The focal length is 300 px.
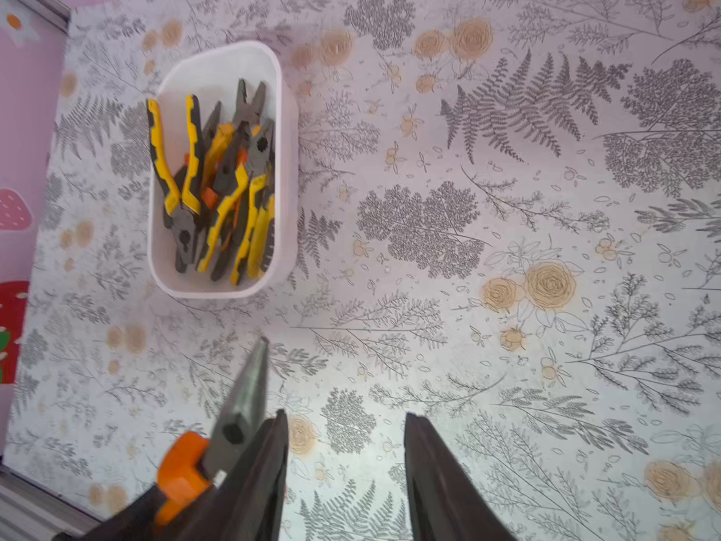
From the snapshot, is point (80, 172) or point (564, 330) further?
point (80, 172)

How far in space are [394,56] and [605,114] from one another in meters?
0.210

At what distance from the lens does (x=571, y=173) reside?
287 mm

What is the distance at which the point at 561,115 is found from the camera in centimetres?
29.2

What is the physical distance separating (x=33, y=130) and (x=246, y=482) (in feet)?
2.423

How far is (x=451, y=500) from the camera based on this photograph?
6.6 cm

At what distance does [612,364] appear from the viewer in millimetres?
272

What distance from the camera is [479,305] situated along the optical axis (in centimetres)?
30.0

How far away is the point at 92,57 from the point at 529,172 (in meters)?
0.662

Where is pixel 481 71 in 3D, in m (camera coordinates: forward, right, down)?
(0.312, 0.122, -0.188)

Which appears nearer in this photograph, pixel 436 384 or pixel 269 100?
pixel 436 384

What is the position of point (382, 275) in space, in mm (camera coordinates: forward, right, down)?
(325, 22, 4)

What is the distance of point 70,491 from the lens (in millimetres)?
419

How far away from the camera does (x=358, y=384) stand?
32.5 centimetres

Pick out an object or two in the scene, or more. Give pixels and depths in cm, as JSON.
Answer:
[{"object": "white storage box", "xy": [221, 71], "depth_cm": 33.9}]

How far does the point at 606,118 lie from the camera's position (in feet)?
0.927

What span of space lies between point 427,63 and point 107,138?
480 millimetres
